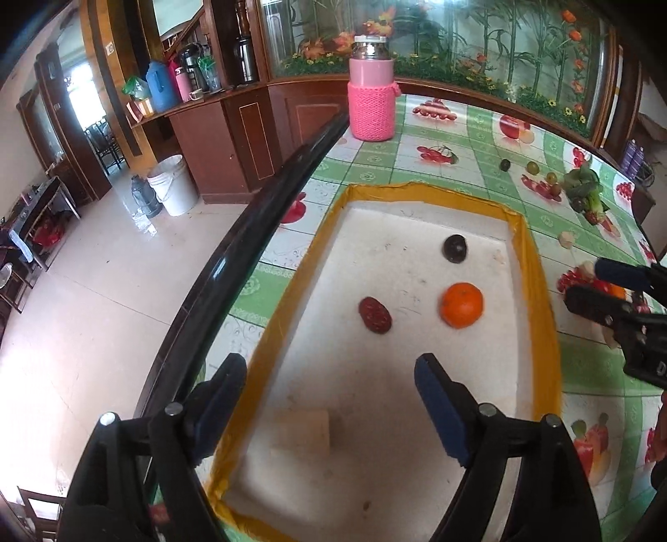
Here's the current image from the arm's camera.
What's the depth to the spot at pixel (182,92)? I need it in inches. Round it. 37 in
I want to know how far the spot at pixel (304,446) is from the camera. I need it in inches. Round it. 5 in
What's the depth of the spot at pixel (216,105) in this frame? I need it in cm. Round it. 94 cm
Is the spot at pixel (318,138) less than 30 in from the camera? yep
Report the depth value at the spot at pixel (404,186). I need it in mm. 226 mm
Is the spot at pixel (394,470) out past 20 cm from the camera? nope
